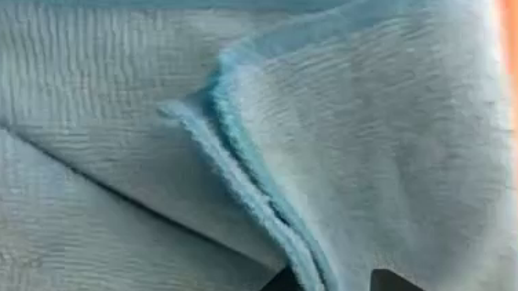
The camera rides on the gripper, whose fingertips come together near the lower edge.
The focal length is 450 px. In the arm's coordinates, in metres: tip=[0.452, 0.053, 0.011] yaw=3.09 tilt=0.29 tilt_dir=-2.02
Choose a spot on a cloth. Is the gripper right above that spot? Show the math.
Cloth: pixel (161, 128)
Going straight down, the gripper lands at: (336, 272)
Gap right in the image: about -0.048 m
Gap up in the image: about 0.040 m
Image right, in the arm's axes = (cos(yaw), sin(yaw)) = (cos(3.09), sin(3.09)) = (-0.999, 0.052)
Image up, in the arm's axes = (-sin(yaw), cos(yaw)) = (-0.052, -0.999)
Move = gap right * image right + gap up * image up = -0.048 * (-0.999, 0.052) + 0.040 * (-0.052, -0.999) = (0.046, -0.042) m
Goal = tip + move = (0.452, 0.053) + (0.046, -0.042) = (0.498, 0.011) m
Distance to move = sqrt(0.046^2 + (-0.042)^2) = 0.062 m
Lined up (within 0.02 m)? 0.062 >= 0.02, so no
